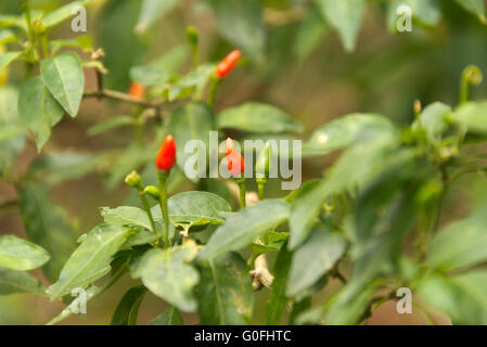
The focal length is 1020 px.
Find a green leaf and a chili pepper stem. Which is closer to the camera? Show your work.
Green leaf: at (342, 181), depth ≈ 32.6 cm
Chili pepper stem: at (164, 206), depth ≈ 38.6 cm
Depths: 32.6 < 38.6
Answer: green leaf
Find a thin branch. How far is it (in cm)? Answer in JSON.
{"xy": [123, 98], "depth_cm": 56.4}
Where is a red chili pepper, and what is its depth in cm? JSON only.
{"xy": [234, 158], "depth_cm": 41.8}
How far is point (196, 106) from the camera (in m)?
0.53
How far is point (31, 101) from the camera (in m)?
0.46
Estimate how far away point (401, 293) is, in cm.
36.3
